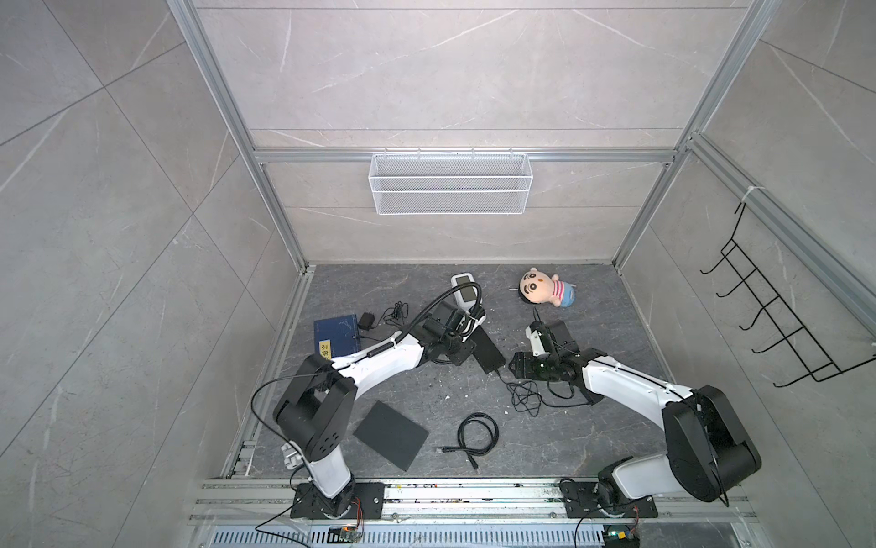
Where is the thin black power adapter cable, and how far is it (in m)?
(526, 397), 0.900 m
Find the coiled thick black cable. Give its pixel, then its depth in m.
(480, 416), 0.873 m
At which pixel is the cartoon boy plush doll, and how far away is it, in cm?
(537, 286), 105.4 cm
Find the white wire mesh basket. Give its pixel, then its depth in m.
(491, 187), 0.904 m
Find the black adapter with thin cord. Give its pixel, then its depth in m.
(395, 316), 1.073 m
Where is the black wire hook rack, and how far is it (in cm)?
(819, 366), 59.0 cm
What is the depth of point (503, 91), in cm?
82.3
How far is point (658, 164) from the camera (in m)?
0.98
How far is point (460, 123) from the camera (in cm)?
88.9
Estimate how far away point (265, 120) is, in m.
0.88
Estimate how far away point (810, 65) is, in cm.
62.4
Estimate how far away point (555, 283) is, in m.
1.09
